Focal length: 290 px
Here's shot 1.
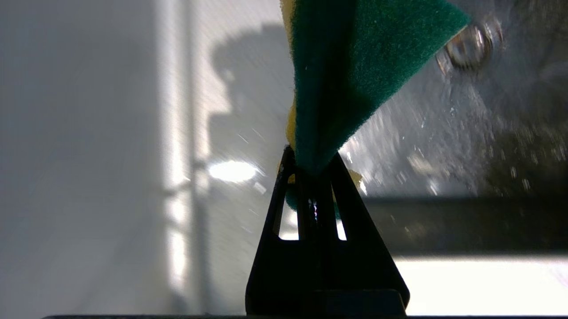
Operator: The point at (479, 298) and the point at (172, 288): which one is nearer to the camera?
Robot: Should be the point at (172, 288).
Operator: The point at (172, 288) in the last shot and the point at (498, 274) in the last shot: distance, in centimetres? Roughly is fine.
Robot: Somewhere around 36 centimeters.
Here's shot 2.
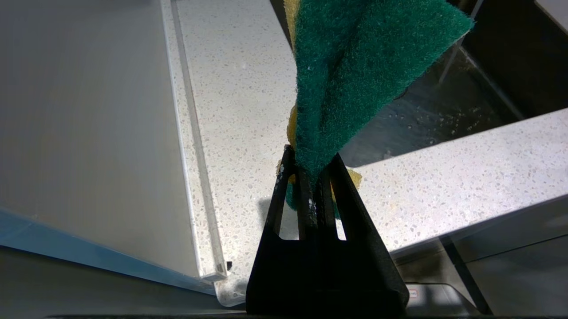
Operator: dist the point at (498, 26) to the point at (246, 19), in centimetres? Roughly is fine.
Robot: I get 57 centimeters.
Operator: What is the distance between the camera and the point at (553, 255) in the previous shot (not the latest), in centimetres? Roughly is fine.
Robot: Estimated at 33 centimeters.
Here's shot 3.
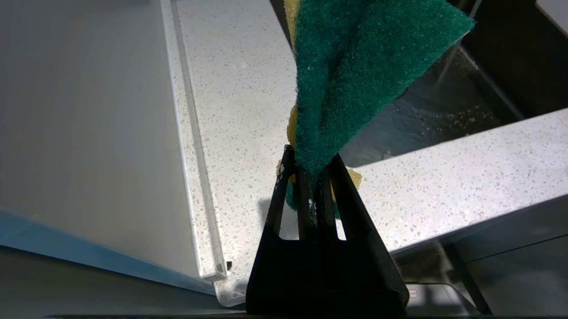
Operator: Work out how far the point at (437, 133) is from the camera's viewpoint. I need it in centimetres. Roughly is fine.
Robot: That's 63 centimeters.
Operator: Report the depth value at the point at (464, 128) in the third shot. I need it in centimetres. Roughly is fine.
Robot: Estimated at 64 centimeters.
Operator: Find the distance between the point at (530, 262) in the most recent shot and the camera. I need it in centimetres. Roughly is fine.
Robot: That's 74 centimeters.
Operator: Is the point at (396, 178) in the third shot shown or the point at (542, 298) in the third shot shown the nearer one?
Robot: The nearer one is the point at (396, 178) in the third shot shown.
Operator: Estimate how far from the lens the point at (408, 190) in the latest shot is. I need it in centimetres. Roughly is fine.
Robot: 33 centimeters or so.
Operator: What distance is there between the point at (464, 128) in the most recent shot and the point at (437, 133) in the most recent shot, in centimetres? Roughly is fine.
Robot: It's about 7 centimeters.
